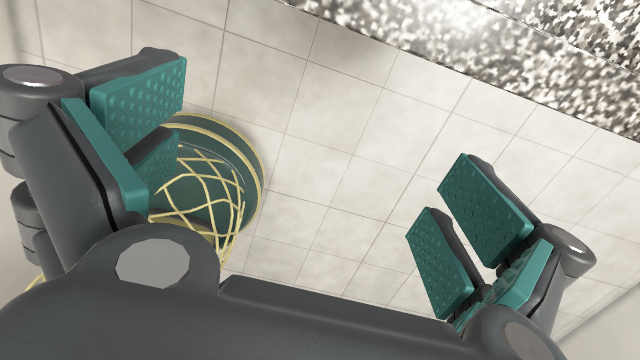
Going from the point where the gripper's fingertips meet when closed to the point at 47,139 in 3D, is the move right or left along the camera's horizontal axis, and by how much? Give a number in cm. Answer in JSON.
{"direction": "left", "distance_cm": 4.8}

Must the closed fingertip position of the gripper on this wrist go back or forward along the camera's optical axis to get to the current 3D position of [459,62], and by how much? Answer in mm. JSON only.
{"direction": "forward", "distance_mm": 120}

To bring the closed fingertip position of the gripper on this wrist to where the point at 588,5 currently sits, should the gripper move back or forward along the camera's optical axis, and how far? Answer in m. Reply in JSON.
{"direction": "forward", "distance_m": 0.116}

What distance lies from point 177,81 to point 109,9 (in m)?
1.226

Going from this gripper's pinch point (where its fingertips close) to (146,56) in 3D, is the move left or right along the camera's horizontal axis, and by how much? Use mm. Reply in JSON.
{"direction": "left", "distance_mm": 52}

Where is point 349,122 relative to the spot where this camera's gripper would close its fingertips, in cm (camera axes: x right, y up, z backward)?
(12.1, 22.4, -107.8)

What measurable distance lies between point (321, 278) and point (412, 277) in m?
0.519

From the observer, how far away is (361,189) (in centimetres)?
138.1

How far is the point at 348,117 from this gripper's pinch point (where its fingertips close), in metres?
1.099

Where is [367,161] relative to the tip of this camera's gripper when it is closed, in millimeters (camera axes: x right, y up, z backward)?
(209, 73, -1174)

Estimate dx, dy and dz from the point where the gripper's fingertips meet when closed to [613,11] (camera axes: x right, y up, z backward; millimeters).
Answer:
(244, 131, -118)

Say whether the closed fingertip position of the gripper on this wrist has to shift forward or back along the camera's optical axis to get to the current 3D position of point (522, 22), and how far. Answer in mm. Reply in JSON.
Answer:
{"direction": "forward", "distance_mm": 105}

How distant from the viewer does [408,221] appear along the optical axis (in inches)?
58.42

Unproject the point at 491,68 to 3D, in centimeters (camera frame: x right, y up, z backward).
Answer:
(14.4, 9.4, -25.2)

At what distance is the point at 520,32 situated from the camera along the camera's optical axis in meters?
0.237

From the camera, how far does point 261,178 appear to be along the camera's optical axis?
1.256 meters

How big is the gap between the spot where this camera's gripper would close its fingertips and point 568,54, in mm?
256

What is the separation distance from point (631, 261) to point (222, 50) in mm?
2311

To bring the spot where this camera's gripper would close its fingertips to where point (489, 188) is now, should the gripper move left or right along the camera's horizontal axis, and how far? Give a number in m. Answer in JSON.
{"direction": "right", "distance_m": 0.062}

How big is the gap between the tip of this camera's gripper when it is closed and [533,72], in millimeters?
237
